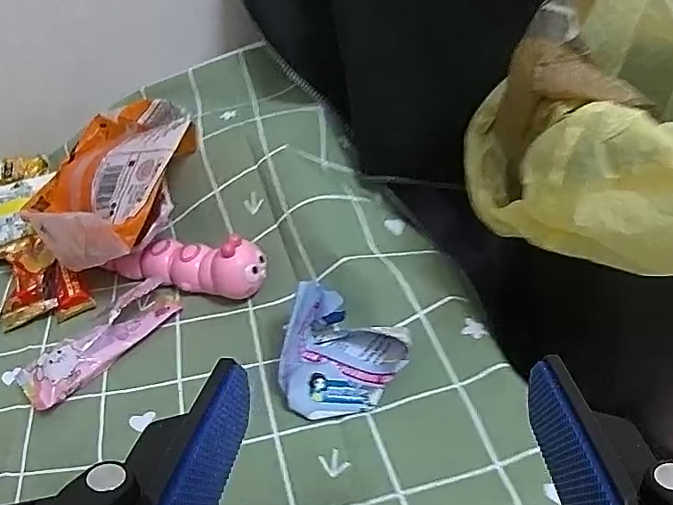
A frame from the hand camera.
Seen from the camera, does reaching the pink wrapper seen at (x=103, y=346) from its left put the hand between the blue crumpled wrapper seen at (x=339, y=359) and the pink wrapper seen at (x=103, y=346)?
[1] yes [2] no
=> [2]
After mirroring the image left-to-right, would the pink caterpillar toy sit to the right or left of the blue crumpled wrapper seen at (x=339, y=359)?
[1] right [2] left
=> [1]
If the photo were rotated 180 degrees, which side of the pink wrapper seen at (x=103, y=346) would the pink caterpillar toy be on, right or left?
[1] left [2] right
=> [1]
